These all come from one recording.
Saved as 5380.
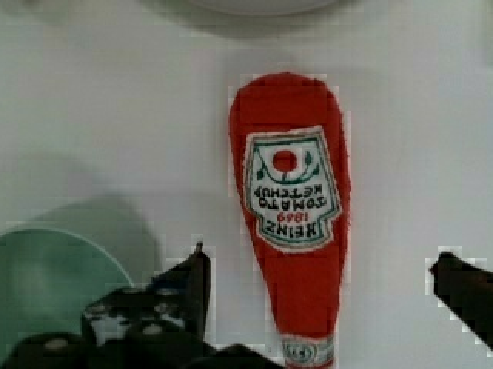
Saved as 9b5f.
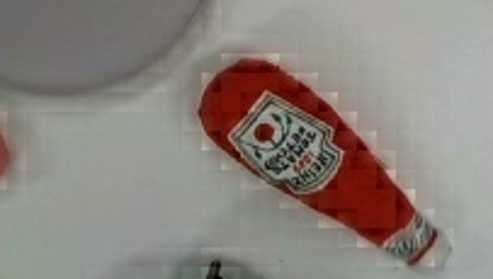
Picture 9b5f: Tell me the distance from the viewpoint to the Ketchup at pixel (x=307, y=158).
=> 20.5 inches
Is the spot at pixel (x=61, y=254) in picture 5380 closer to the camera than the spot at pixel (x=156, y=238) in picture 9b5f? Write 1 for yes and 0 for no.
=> 1
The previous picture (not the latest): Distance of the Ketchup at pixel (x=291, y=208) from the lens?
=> 11.2 inches
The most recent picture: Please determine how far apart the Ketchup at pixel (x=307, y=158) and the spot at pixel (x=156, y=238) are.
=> 5.1 inches
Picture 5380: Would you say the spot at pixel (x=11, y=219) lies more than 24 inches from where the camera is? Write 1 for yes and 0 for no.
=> 0
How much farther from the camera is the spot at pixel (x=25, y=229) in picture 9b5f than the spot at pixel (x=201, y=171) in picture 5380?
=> 8.6 inches
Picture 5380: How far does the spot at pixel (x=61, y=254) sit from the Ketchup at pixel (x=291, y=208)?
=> 6.6 inches
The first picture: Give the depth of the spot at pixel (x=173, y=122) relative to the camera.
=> 13.1 inches
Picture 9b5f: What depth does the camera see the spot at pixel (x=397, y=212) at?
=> 20.9 inches
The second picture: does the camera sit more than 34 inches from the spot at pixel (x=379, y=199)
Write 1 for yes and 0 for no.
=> 0
